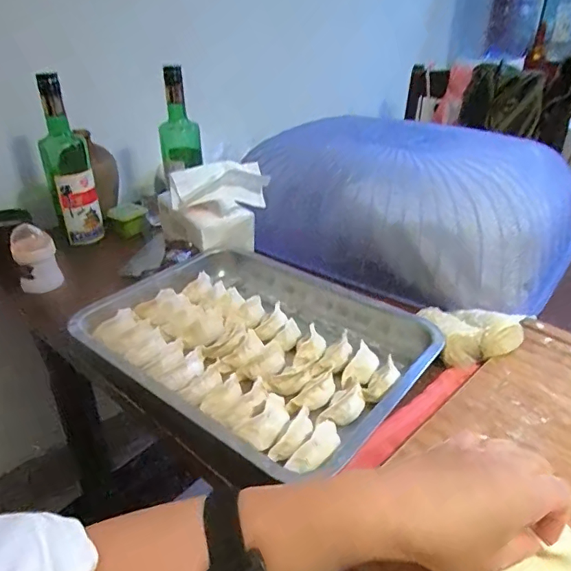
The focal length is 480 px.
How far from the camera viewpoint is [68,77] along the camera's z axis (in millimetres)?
650

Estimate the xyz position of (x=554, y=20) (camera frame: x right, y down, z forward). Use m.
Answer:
(0.951, -0.937, 1.693)

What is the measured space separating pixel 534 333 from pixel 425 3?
150.2cm

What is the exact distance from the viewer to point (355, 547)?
0.909 feet

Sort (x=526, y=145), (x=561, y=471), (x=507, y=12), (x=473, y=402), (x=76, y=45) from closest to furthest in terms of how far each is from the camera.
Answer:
(x=561, y=471)
(x=473, y=402)
(x=76, y=45)
(x=526, y=145)
(x=507, y=12)

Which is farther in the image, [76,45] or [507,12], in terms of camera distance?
[507,12]

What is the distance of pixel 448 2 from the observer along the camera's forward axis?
5.543 ft

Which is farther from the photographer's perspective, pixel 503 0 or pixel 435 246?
pixel 503 0

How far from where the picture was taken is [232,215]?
708 mm

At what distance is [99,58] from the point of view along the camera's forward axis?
2.129 feet

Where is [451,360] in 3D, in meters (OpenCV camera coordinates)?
(0.182, 0.082, 0.527)

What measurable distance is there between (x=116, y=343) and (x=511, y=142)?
67.3 cm

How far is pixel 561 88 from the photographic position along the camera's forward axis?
109.9cm

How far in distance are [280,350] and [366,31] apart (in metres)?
1.419

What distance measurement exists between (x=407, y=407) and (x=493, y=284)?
211mm

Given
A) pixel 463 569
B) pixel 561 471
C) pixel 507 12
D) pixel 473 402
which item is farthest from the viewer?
pixel 507 12

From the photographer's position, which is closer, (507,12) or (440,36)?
(507,12)

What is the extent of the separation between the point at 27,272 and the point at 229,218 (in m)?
0.296

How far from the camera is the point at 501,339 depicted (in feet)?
1.683

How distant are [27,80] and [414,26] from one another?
57.68 inches

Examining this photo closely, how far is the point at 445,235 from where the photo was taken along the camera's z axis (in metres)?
0.589

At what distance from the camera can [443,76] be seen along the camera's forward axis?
135.9cm

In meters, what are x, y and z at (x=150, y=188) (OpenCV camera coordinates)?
(-0.250, -0.179, 0.882)
